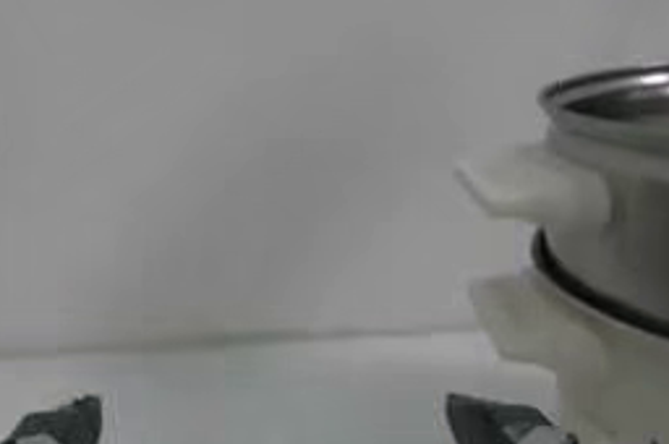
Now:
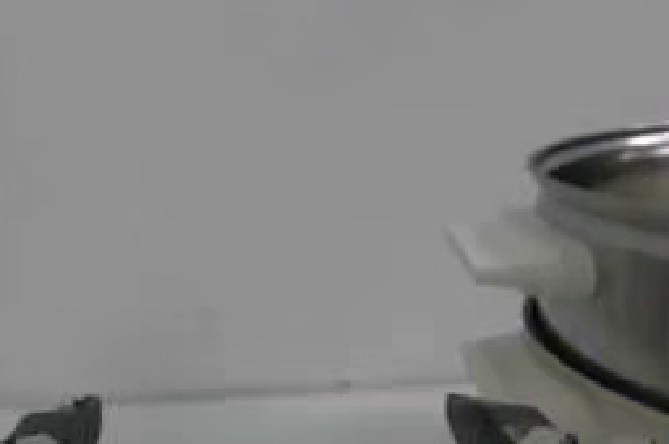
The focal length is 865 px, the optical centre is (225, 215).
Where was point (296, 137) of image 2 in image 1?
[297, 82]
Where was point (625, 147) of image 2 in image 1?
[638, 85]
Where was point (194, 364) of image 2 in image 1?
[194, 312]
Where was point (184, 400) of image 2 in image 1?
[184, 349]
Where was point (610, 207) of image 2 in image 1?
[625, 134]
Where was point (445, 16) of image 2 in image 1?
out of view
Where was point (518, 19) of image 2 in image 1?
out of view
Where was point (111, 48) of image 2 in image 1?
out of view
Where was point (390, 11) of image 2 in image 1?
out of view
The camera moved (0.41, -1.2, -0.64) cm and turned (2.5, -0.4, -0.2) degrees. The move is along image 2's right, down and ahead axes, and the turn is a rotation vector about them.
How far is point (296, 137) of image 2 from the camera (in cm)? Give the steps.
Same point in image 1: (297, 82)
Lens distortion: small
Without the rotation = (297, 82) rotated by (-2.5, 0.4, 0.2) degrees = (303, 121)
Shift in y = 121 − 137 = -16 px
Pixels from centre = 121 − 215 = -94 px
Depth = (focal length × move down − pixels from centre × move ahead) ÷ shift = (865 × (-1.2) − (-94) × (-0.64)) ÷ (-16) = (-1038 − 60.16) ÷ (-16) = -1098.16 ÷ (-16) = 68.6 cm
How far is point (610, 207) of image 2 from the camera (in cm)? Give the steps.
Same point in image 1: (625, 134)
Lens distortion: small
Without the rotation = (625, 134) rotated by (-2.5, 0.4, 0.2) degrees = (631, 173)
Shift in y = 173 − 207 = -34 px
Pixels from centre = 173 − 215 = -42 px
Depth = (focal length × move down − pixels from centre × move ahead) ÷ shift = (865 × (-1.2) − (-42) × (-0.64)) ÷ (-34) = (-1038 − 26.88) ÷ (-34) = -1064.88 ÷ (-34) = 31.3 cm
